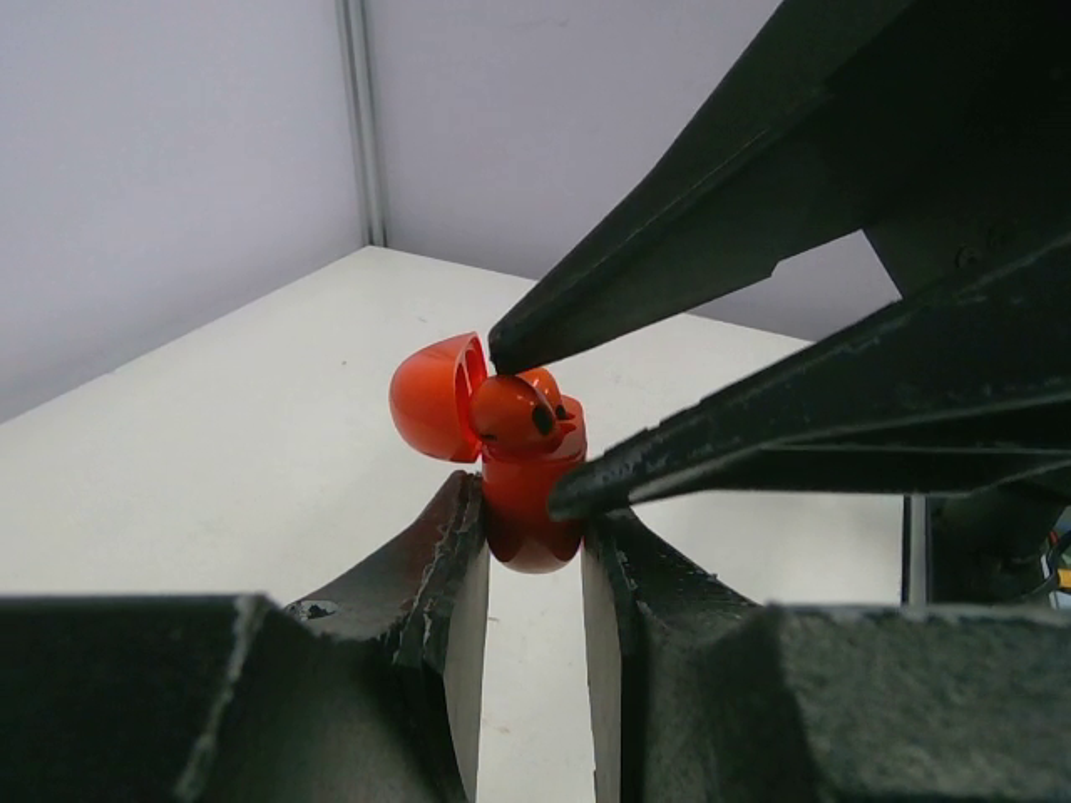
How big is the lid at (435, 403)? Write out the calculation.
Physical span ~ 2.2 cm
Edges: (431, 456), (441, 342)
Span in pixels = sqrt((441 - 431)**2 + (456 - 342)**2) = 114 px
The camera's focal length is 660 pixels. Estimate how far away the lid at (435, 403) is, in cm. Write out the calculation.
Distance = focal length * physical span / span in pixels = 660 * 2.2 / 114 = 12.7 cm
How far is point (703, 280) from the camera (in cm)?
11.5
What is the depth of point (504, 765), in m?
0.328
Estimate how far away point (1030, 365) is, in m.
0.067
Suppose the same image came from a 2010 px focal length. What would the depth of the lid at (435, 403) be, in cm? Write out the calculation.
Distance = focal length * physical span / span in pixels = 2010 * 2.2 / 114 = 38.8 cm
